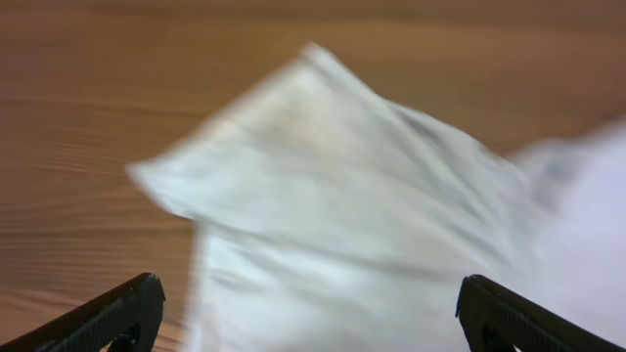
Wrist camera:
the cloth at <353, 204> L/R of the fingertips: Right
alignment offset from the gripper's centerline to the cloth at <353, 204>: Right by 1.6 inches / down by 3.2 inches
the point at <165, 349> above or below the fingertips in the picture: Below
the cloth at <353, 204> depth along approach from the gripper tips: 7.7 inches
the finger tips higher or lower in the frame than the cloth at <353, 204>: Lower
